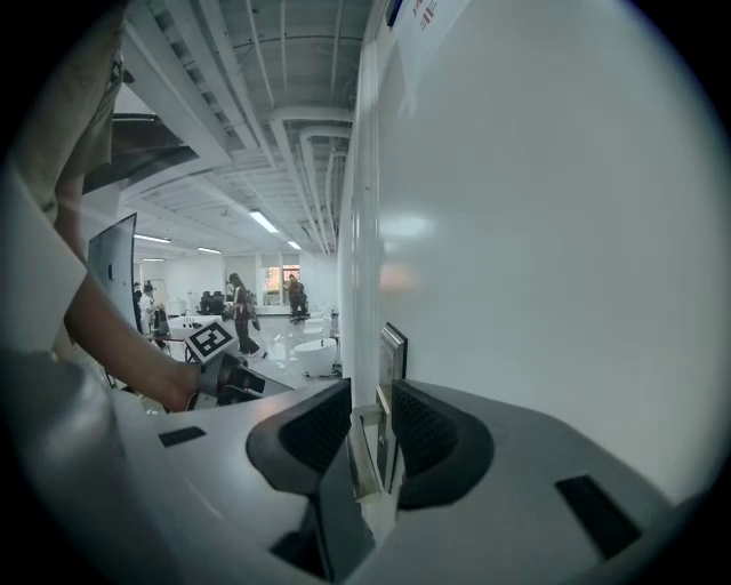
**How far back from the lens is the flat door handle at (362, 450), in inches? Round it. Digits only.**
6

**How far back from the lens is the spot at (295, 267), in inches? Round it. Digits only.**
161

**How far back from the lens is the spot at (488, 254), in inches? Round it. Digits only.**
3

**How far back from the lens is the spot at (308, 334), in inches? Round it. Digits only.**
138

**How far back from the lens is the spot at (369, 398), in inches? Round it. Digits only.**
14

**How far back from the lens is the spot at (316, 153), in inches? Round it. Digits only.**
51

